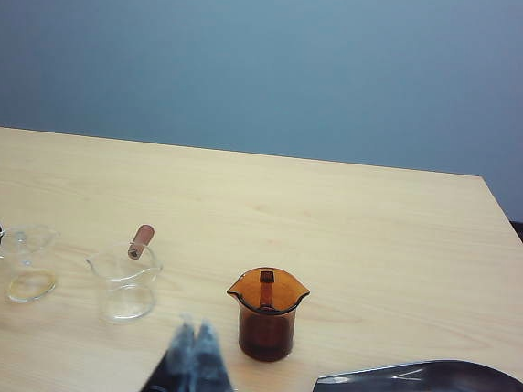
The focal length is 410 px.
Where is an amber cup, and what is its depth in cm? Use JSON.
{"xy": [267, 314], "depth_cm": 34.4}
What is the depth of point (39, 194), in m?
0.636
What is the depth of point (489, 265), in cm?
50.2
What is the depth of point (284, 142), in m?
0.915
